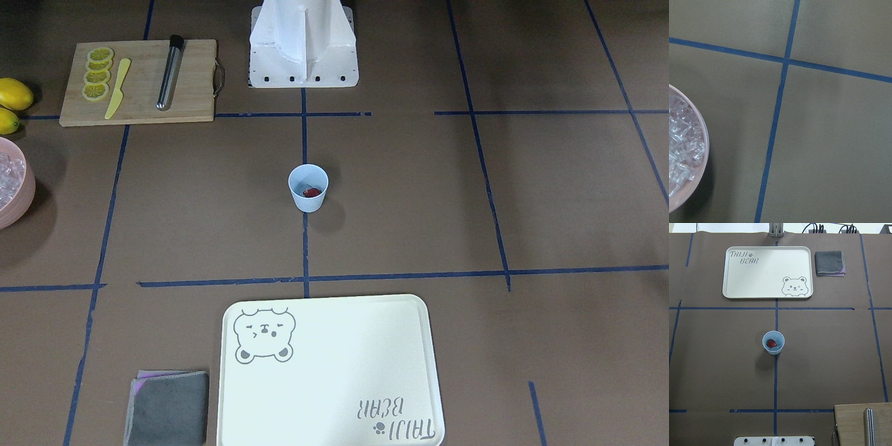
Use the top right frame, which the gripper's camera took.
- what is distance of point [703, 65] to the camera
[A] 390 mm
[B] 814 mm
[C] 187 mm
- A
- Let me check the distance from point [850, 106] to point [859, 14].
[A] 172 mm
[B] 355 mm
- A
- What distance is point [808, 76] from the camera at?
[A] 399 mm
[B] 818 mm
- A
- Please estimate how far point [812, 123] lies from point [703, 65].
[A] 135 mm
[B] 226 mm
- B
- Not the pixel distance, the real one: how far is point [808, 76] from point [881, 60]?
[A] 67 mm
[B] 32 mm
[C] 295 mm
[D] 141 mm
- D
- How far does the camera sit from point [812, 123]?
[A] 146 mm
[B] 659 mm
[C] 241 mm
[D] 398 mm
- D
